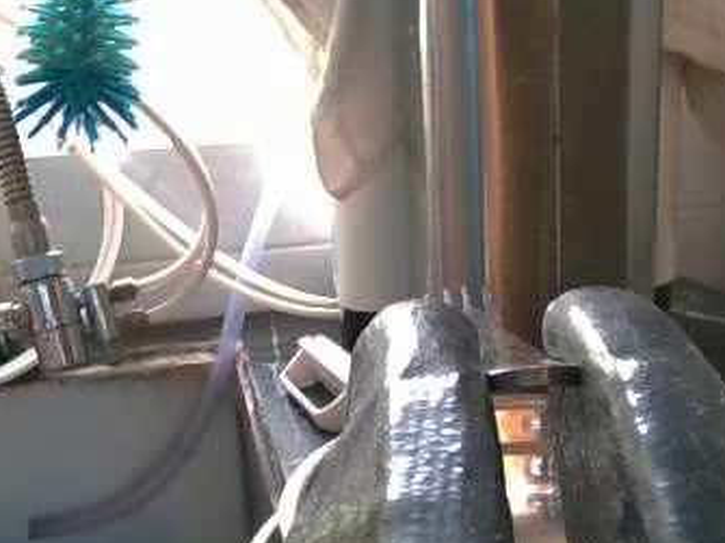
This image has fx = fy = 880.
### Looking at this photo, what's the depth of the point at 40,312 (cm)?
Somewhere near 38.1 cm.

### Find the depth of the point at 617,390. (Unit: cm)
About 7.3 cm.

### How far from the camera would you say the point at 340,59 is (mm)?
About 451 mm.

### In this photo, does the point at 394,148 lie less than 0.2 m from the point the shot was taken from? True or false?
False.

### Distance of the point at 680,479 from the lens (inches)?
It's 2.4 in away.

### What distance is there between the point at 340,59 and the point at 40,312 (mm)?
approx 194 mm

